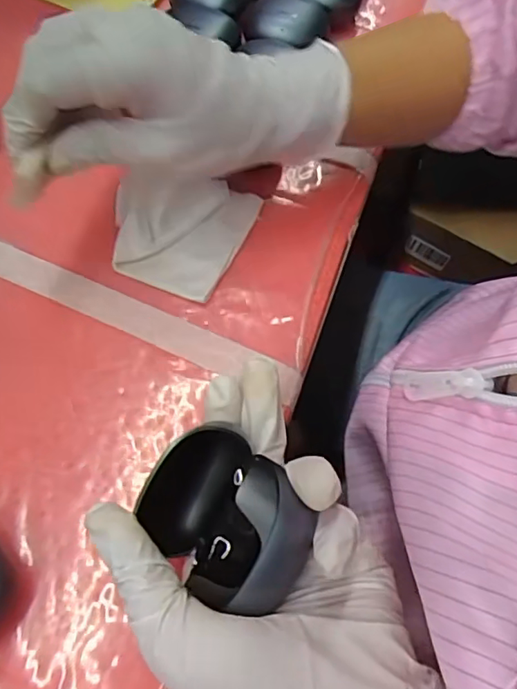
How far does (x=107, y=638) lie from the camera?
21.9cm

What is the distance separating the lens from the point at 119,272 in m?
0.29

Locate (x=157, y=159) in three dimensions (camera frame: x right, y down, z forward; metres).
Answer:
(-0.046, -0.083, 0.237)

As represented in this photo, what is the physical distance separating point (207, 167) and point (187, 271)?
0.06 m

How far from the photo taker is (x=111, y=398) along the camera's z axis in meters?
0.26

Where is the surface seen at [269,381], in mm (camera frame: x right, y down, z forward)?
(4, 15, 217)

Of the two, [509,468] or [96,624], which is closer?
[509,468]

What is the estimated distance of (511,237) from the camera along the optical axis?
1.857ft

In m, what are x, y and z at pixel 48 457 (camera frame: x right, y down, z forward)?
(-0.098, 0.052, 0.249)

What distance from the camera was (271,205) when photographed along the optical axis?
32.1cm

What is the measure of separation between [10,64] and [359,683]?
40.6cm

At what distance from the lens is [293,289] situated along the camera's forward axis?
29.7 cm

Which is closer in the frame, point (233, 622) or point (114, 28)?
point (233, 622)

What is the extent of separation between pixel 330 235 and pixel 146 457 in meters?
0.17

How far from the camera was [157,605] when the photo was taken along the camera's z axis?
0.597 feet

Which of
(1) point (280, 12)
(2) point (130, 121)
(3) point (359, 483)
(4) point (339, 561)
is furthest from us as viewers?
(1) point (280, 12)

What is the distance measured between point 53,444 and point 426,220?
1.538ft

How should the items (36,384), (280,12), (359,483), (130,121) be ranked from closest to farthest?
(130,121), (36,384), (359,483), (280,12)

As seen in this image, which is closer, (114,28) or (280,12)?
(114,28)

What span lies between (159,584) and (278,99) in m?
0.21

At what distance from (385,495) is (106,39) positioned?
258 mm

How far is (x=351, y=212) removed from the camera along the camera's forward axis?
32.7 centimetres

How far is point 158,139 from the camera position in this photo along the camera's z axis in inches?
9.06
